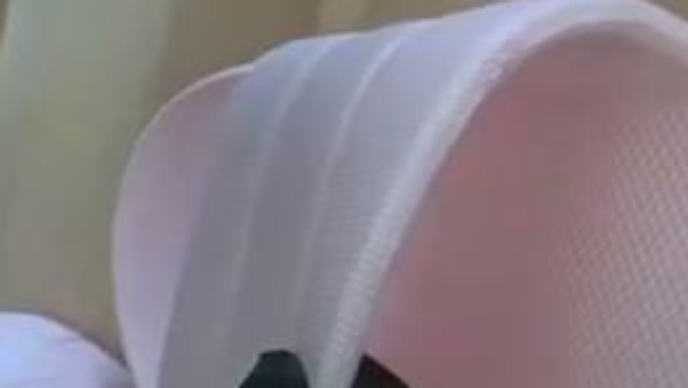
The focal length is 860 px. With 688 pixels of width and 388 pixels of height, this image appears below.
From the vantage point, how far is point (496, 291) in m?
0.157

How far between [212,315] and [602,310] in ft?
0.224

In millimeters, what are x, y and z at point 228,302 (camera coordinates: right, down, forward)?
(-19, 17, 135)

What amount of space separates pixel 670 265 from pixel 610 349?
1.8 centimetres

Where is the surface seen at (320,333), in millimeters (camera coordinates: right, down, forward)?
(-3, 17, 102)

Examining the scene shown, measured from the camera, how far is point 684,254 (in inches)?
5.94

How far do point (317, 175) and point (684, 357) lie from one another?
7.4cm

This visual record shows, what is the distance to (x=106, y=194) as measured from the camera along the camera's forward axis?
0.234 meters

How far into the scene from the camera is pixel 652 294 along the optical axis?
0.499ft

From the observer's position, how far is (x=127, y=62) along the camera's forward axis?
23.4cm

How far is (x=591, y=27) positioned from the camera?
0.134 m

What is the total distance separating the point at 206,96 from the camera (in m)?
0.205

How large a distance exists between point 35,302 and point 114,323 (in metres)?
0.033

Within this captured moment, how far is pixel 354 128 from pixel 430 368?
59 mm

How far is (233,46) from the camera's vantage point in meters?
0.217

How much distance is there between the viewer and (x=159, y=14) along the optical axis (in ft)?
0.754

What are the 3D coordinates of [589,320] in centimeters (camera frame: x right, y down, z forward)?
(4.2, 2.3, 15.5)

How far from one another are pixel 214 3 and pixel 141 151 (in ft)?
0.140
